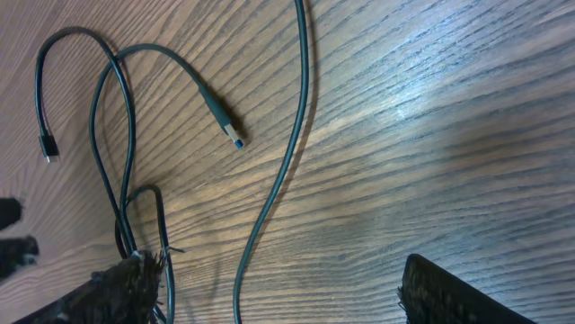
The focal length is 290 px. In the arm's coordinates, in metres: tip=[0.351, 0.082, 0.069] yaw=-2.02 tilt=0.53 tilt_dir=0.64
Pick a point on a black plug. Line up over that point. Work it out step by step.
Black plug: pixel (48, 145)
Where the gripper would land: (349, 199)
Gap right in the image ~ -0.321 m
Gap up in the image ~ 0.008 m
Image right, in the arm's axes = (cos(yaw), sin(yaw)) = (cos(-2.02), sin(-2.02)) = (-0.434, -0.901)
Image up, in the arm's axes = (-sin(yaw), cos(yaw)) = (0.901, -0.434)
Move = gap right * image right + gap up * image up = -0.321 * (-0.434, -0.901) + 0.008 * (0.901, -0.434) = (0.147, 0.286) m
New position = tip + move = (0.351, 0.082) + (0.147, 0.286) = (0.498, 0.368) m
Length of the move = sqrt(0.147**2 + 0.286**2) = 0.322 m
Lined up already (within 0.02 m)? 0.322 >= 0.02, so no
